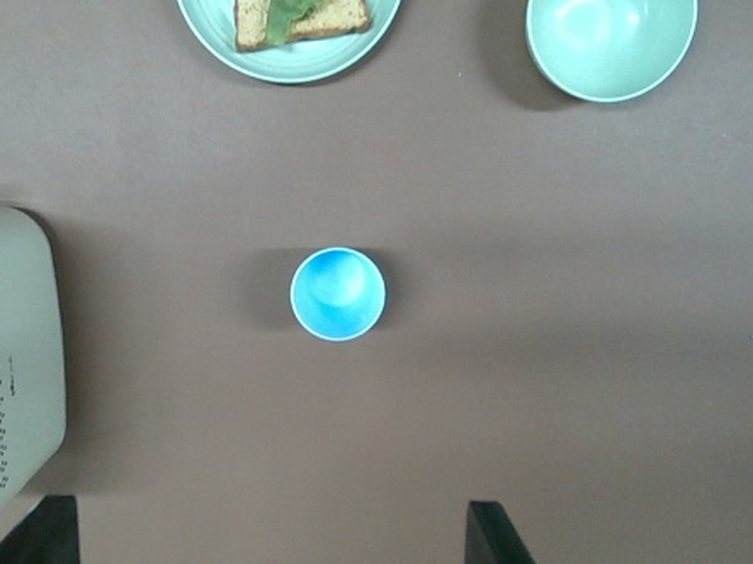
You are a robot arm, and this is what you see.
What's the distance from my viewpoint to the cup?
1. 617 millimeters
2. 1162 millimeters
1
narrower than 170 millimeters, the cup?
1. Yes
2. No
1
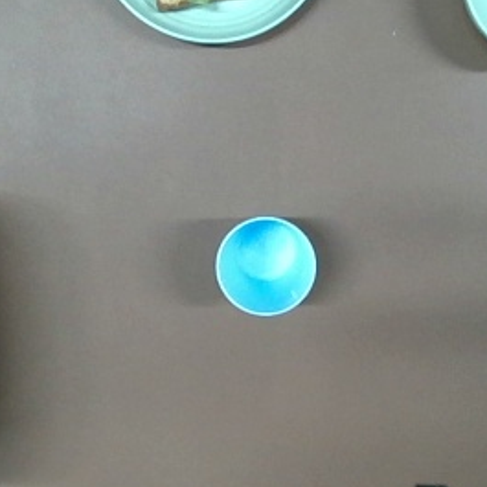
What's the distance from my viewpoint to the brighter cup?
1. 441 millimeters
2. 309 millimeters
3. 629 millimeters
3
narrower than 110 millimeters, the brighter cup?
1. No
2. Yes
2
